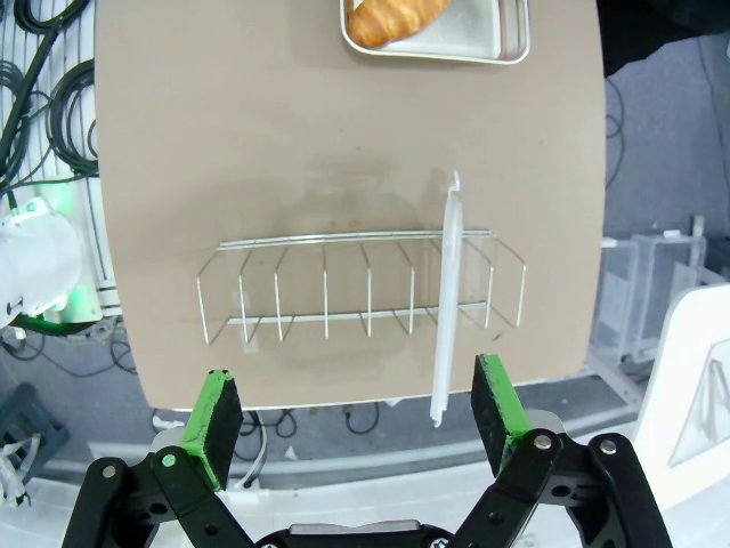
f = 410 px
When you look at this picture and think about how far things are from the camera, which would you say is nearer, the rack at (359, 287) or the spot at pixel (641, 164)? the rack at (359, 287)
Checking: how far is the spot at pixel (82, 371) from my camera right now? No need to be exact. about 1461 mm
